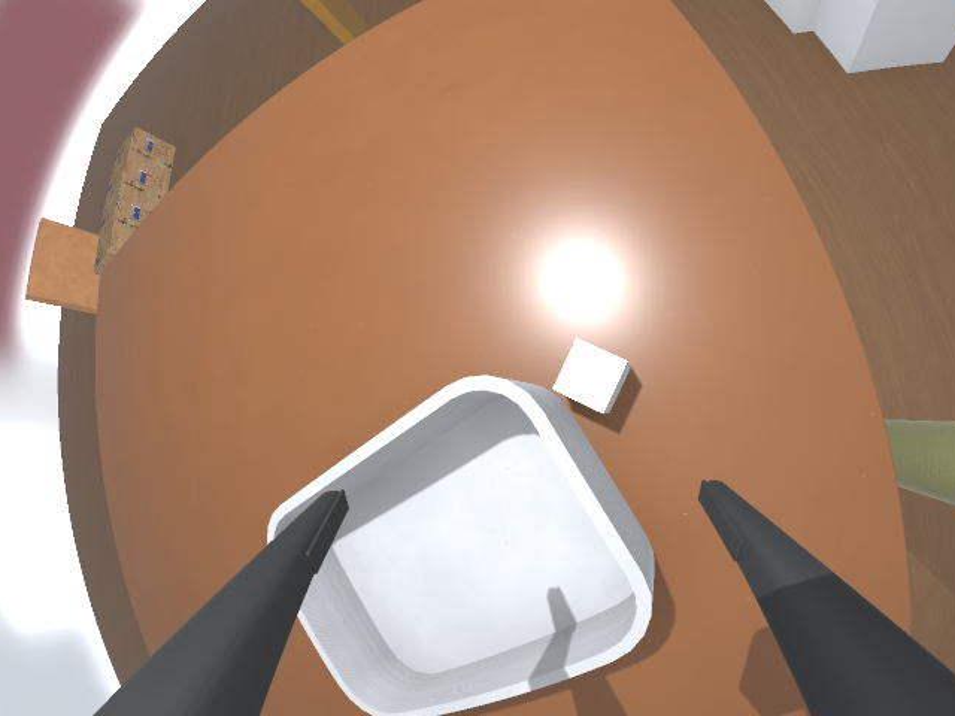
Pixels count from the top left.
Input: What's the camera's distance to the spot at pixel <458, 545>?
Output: I'd say 24.5 centimetres.
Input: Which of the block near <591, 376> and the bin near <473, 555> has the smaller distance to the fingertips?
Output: the block
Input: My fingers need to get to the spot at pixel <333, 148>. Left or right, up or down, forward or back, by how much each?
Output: Move 15.6 centimetres to the left, 13.3 centimetres up and 27.6 centimetres forward.
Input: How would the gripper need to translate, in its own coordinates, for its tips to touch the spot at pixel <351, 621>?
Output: Estimate: 11.5 centimetres to the left, 17.6 centimetres down and 9.1 centimetres forward.
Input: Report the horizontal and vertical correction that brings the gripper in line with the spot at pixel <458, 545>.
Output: Approximately 3.8 centimetres to the left and 11.8 centimetres down.
